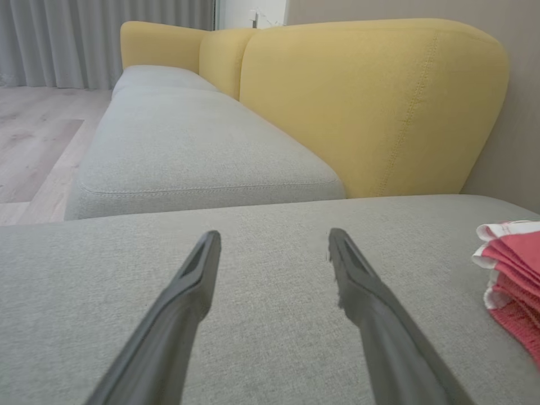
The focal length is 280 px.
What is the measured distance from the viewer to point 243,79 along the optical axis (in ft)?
4.66

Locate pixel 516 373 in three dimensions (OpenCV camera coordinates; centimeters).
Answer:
(18.2, 12.6, 18.5)

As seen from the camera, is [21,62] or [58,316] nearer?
[58,316]

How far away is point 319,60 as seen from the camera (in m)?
0.80

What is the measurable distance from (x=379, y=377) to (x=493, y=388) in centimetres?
19.0

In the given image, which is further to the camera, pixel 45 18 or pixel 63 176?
pixel 45 18

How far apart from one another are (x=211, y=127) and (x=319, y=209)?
1.495 feet

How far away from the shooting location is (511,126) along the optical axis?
2.047ft

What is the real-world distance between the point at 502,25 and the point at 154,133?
0.86 metres

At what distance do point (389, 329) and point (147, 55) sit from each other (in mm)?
2861

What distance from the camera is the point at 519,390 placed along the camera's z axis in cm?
17.5

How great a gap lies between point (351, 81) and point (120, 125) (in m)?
0.59

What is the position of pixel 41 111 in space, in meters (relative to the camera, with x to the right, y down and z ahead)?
(-1.726, -0.692, 2.059)

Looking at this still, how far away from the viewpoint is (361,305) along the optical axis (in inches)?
2.99

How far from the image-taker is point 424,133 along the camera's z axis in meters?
0.57

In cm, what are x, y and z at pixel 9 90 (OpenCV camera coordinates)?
(-249.7, -107.4, 258.2)

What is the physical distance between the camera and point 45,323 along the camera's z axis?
0.599 feet

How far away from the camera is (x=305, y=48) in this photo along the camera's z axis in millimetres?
878

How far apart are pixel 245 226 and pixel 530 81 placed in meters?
0.72

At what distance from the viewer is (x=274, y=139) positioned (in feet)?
2.44

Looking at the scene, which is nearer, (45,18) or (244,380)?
(244,380)

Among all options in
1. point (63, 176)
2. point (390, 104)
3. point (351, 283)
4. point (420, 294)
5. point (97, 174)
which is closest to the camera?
point (351, 283)

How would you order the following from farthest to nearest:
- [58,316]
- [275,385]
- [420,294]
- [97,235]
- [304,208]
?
1. [304,208]
2. [97,235]
3. [420,294]
4. [58,316]
5. [275,385]
